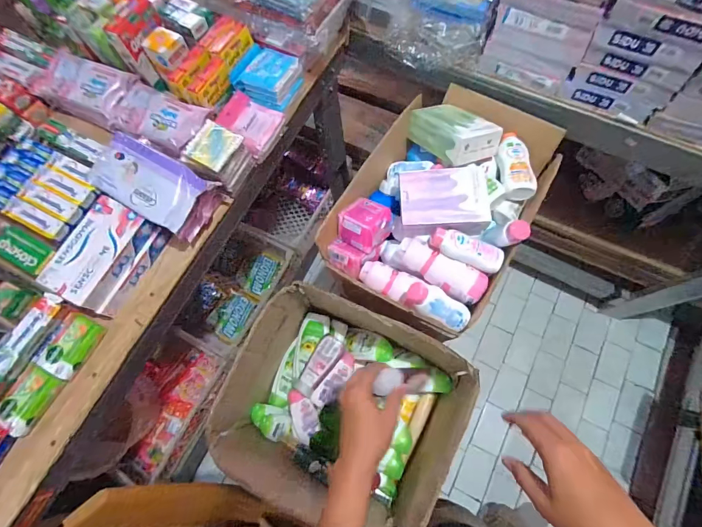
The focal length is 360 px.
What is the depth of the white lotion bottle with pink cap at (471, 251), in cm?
60.6
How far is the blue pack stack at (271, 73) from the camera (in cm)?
67.0
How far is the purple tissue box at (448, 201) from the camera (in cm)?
65.6
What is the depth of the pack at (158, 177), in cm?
56.9
